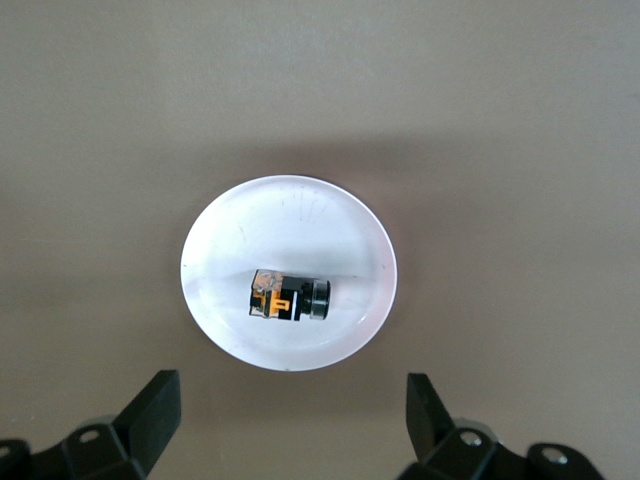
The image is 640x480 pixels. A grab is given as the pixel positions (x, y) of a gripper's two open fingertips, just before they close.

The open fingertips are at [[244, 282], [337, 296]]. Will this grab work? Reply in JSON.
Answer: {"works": true}

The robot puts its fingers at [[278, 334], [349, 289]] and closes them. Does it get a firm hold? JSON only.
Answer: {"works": false, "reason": "slips"}

